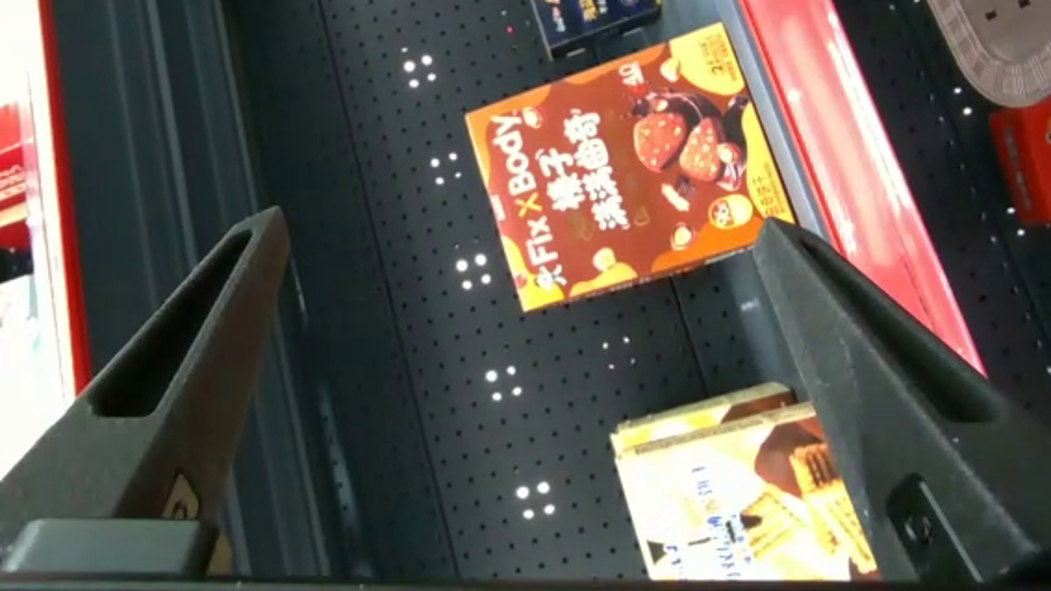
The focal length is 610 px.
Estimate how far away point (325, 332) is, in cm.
64.5
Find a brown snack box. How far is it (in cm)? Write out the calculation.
Pixel: (634, 165)
Edge pixels: (495, 220), (763, 123)
Size in pixels = sqrt((763 - 495)^2 + (220 - 123)^2) = 285 px
Real size: about 17.2 cm
Distance from the camera = focal length * real size / size in pixels = 610 * 17.2 / 285 = 36.8 cm
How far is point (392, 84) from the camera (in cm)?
65.2
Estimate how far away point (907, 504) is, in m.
0.082
